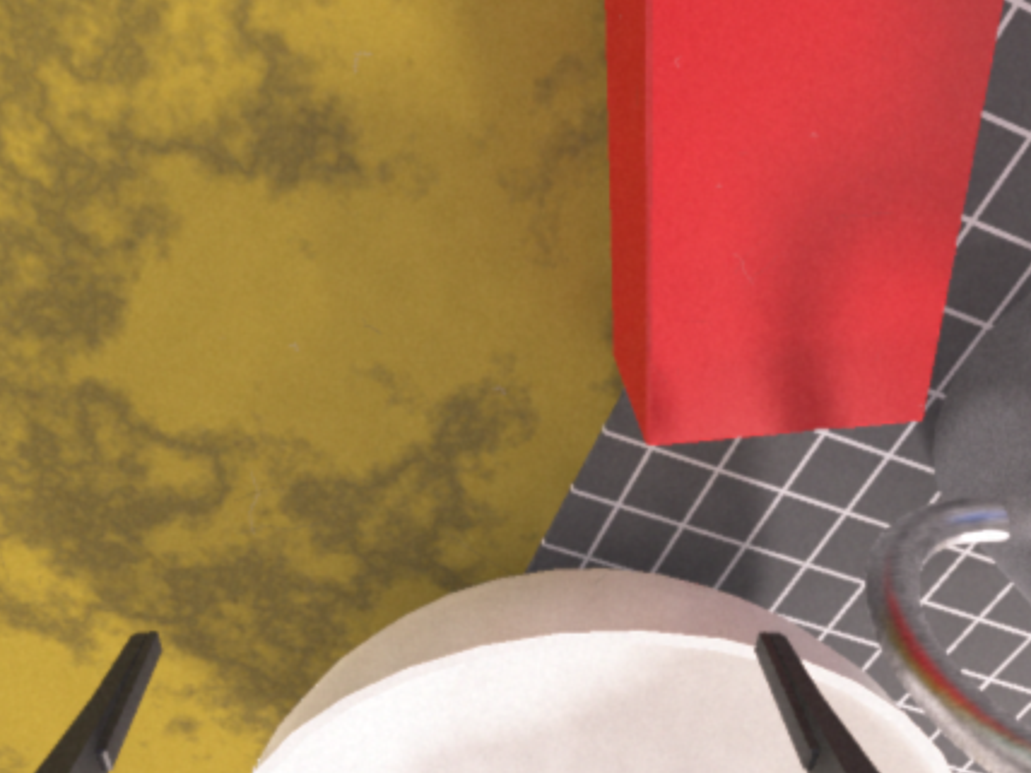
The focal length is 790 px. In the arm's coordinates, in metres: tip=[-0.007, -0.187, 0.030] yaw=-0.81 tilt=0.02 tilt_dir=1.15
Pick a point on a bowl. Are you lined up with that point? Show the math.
Bowl: at (572, 733)
Going straight down, the gripper lands at: (461, 446)
Gap right in the image ≈ 0.034 m
Gap up in the image ≈ -0.099 m
Image right, in the arm's axes = (cos(yaw), sin(yaw)) = (cos(-0.81), sin(-0.81)) = (0.689, -0.724)
Image up, in the arm's axes = (-sin(yaw), cos(yaw)) = (0.724, 0.689)
Move = gap right × image right + gap up × image up = 0.034 × (0.689, -0.724) + (-0.099) × (0.724, 0.689) = (-0.048, -0.093) m
Target = tip + move = (-0.007, -0.187) + (-0.048, -0.093) = (-0.055, -0.280) m
Length of the move = √((-0.048)² + (-0.093)²) = 0.105 m
Lined up (within 0.02 m)? 0.105 ≥ 0.02, so no
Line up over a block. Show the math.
Block: at (791, 167)
Going straight down, the gripper lands at: (461, 446)
Gap right in the image ≈ 0.051 m
Gap up in the image ≈ 0.078 m
Image right, in the arm's axes = (cos(yaw), sin(yaw)) = (cos(-0.81), sin(-0.81)) = (0.689, -0.724)
Image up, in the arm's axes = (-sin(yaw), cos(yaw)) = (0.724, 0.689)
Move = gap right × image right + gap up × image up = 0.051 × (0.689, -0.724) + 0.078 × (0.724, 0.689) = (0.092, 0.017) m
Target = tip + move = (-0.007, -0.187) + (0.092, 0.017) = (0.085, -0.170) m
Length of the move = √(0.092² + 0.017²) = 0.094 m
Lined up before moving (within 0.02 m)? 0.094 ≥ 0.02, so no
